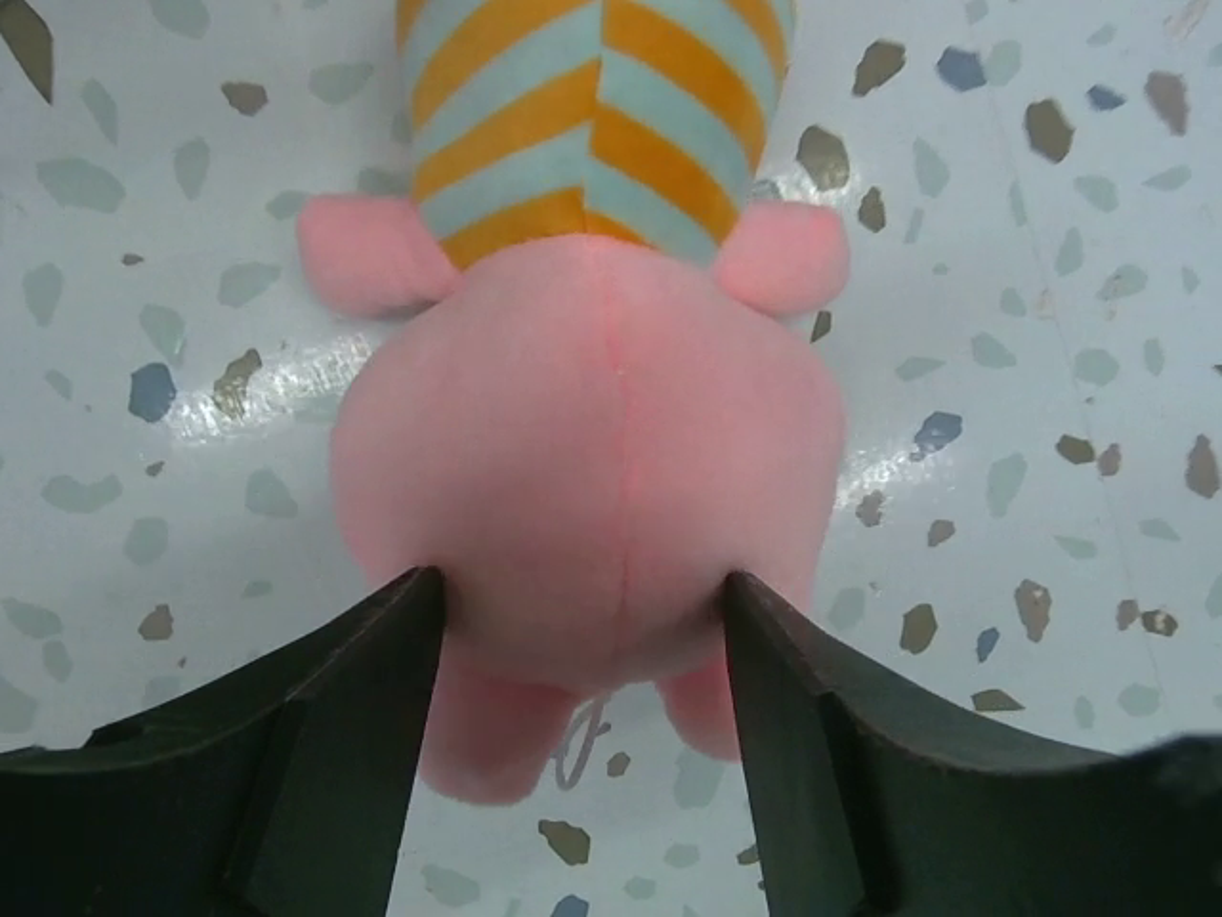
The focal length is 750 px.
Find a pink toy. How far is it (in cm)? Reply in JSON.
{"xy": [600, 430], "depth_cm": 12.8}
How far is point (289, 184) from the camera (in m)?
0.196
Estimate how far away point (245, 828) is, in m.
0.067
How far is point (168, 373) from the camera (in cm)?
19.7
